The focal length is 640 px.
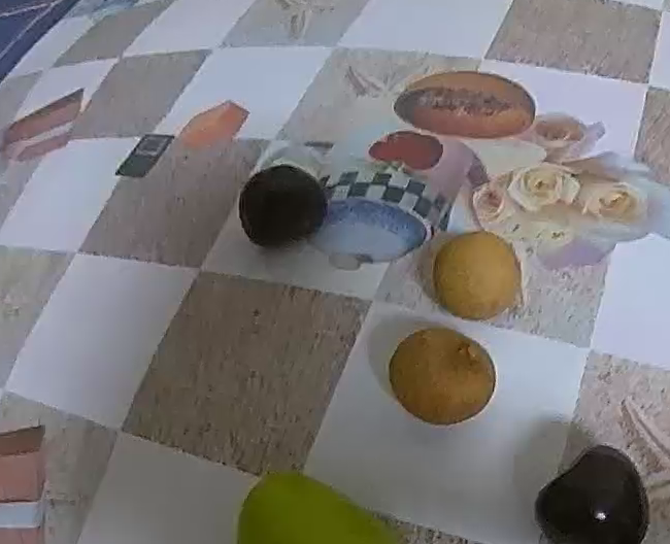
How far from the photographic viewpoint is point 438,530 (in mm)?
149

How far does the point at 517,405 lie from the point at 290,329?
2.92 inches

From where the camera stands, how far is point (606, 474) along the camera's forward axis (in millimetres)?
126

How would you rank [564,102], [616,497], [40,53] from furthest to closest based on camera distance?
[40,53]
[564,102]
[616,497]

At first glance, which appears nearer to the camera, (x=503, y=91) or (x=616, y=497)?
(x=616, y=497)

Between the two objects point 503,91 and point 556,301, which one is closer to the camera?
point 556,301

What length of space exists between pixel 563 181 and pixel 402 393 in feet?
0.318

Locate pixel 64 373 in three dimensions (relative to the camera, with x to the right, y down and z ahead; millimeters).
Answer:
(-100, 30, 215)

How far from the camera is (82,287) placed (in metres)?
0.237

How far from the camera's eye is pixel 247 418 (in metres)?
0.183

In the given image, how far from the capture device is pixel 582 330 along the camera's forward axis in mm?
171

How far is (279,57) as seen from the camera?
0.286 m

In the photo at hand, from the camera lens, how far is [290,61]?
0.924 feet

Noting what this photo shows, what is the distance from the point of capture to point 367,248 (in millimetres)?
208

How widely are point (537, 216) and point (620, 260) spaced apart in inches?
1.19

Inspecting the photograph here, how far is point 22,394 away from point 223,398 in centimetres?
9.0

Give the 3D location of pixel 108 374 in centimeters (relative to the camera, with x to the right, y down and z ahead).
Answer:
(-7.9, 3.1, 20.8)

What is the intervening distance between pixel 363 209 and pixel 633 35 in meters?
0.145

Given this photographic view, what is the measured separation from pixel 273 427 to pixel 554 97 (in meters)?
0.159

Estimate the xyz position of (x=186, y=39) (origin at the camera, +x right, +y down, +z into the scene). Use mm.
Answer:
(-84, -129, 323)

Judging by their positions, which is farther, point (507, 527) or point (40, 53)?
point (40, 53)

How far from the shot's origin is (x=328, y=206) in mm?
222

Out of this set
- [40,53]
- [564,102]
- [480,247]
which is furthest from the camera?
[40,53]
